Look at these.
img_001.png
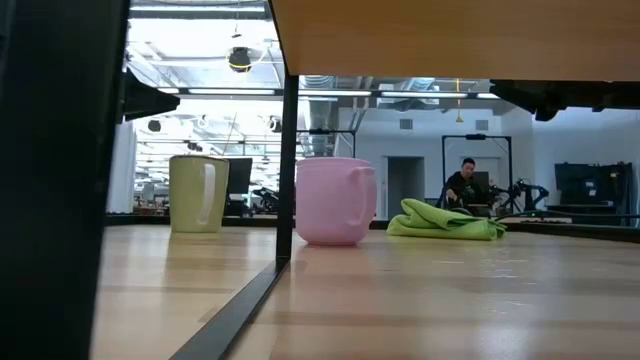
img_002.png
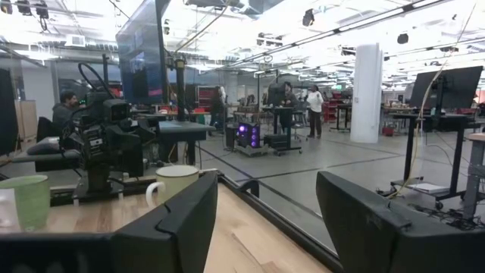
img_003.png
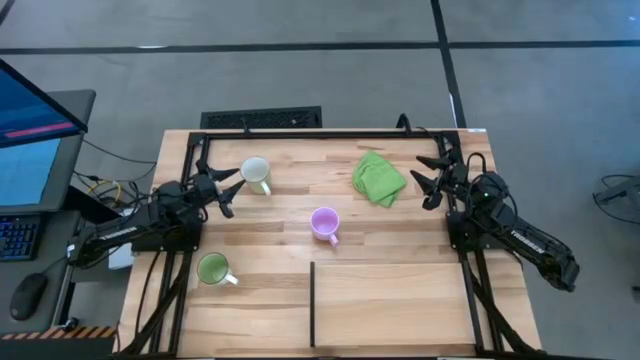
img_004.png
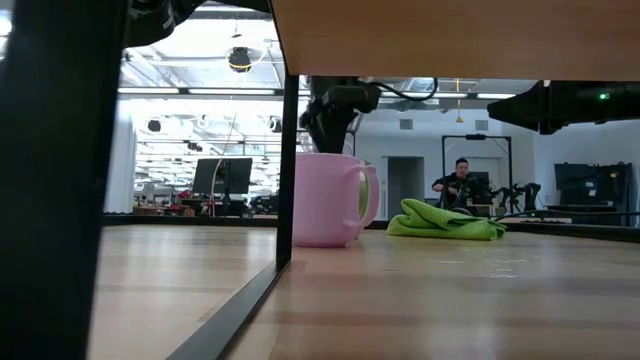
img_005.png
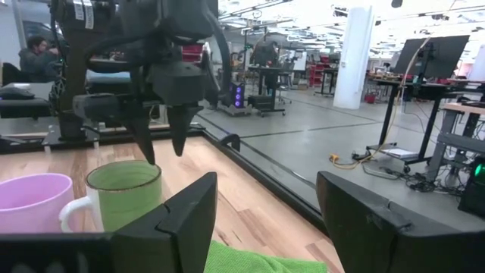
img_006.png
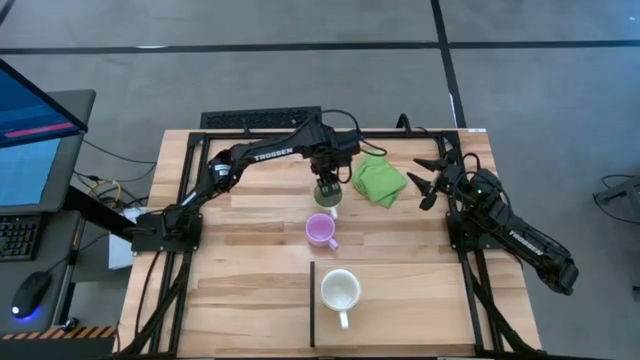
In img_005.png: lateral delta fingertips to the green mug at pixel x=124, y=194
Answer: Left by 14.4 cm
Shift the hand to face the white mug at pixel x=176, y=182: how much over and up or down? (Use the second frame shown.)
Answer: Left by 15.2 cm, down by 21.3 cm
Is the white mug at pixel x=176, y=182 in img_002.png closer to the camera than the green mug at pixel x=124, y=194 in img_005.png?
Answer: No
